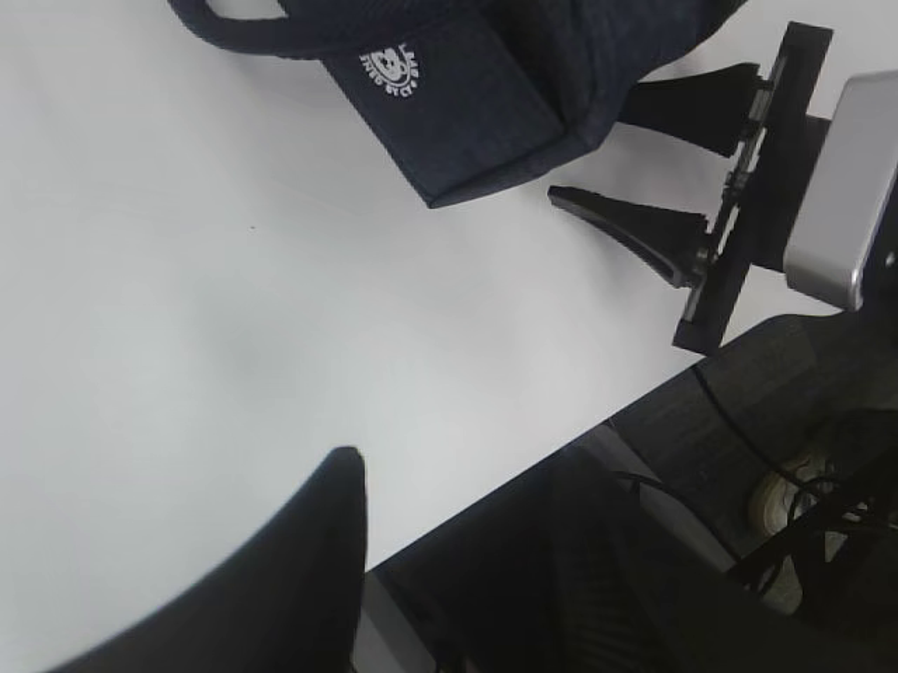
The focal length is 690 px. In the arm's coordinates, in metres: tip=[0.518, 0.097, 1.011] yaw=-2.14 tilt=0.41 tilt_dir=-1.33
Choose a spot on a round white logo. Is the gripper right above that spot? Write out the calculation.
Round white logo: pixel (390, 69)
Going straight down, the gripper lands at: (319, 341)
Offset right in the image ≈ 0.023 m
Offset up in the image ≈ 0.120 m
Image right, in the arm's axes = (cos(yaw), sin(yaw)) = (cos(-2.14), sin(-2.14)) = (-0.539, -0.842)
Image up, in the arm's axes = (-sin(yaw), cos(yaw)) = (0.842, -0.539)
Move = offset right × image right + offset up × image up = 0.023 × (-0.539, -0.842) + 0.120 × (0.842, -0.539) = (0.089, -0.084) m
New position = tip + move = (0.518, 0.097) + (0.089, -0.084) = (0.607, 0.013) m
Distance to move = √(0.089² + (-0.084)²) = 0.122 m
Lined up (within 0.02 m)? 0.122 ≥ 0.02, so no
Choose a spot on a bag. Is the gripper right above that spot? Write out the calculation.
Bag: pixel (481, 94)
Going straight down, the gripper lands at: (319, 341)
Offset right in the image ≈ 0.049 m
Offset up in the image ≈ 0.104 m
Image right, in the arm's axes = (cos(yaw), sin(yaw)) = (cos(-2.14), sin(-2.14)) = (-0.539, -0.842)
Image up, in the arm's axes = (-sin(yaw), cos(yaw)) = (0.842, -0.539)
Move = offset right × image right + offset up × image up = 0.049 × (-0.539, -0.842) + 0.104 × (0.842, -0.539) = (0.061, -0.097) m
New position = tip + move = (0.518, 0.097) + (0.061, -0.097) = (0.579, 0.000) m
Distance to move = √(0.061² + (-0.097)²) = 0.115 m
Lined up (within 0.02 m)? 0.115 ≥ 0.02, so no
